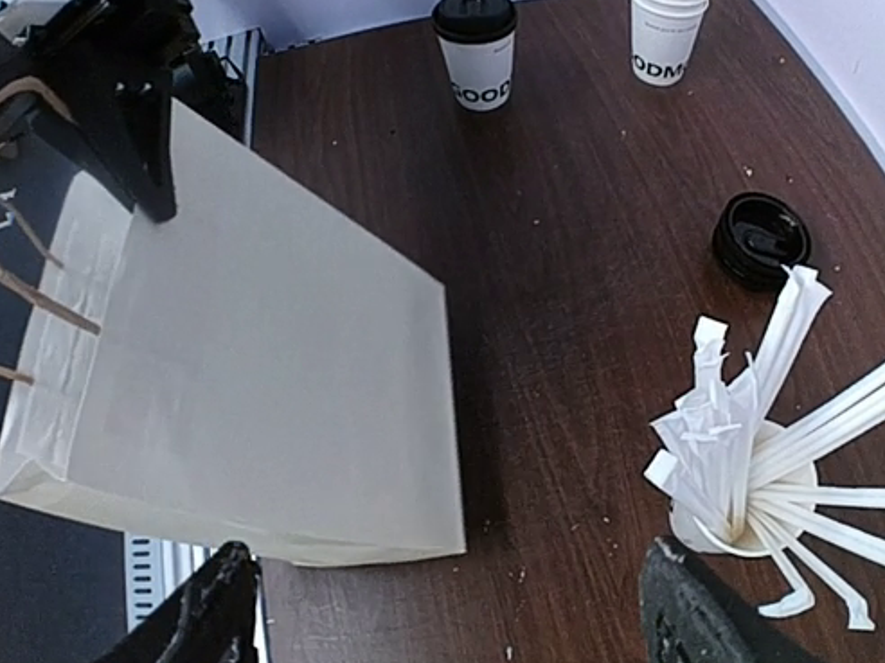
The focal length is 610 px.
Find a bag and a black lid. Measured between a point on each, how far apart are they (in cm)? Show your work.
Bag: at (258, 397), depth ≈ 28.1 cm
Black lid: at (473, 13), depth ≈ 57.1 cm
Difference across the image ≈ 32.8 cm
Depth difference = 57.1 - 28.1 = 29.0 cm
Total distance = sqrt(difference across the image^2 + depth difference^2) = sqrt(32.8^2 + 29.0^2) = 43.8 cm
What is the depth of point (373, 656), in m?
0.384
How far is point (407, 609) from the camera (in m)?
0.402
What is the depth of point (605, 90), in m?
0.666
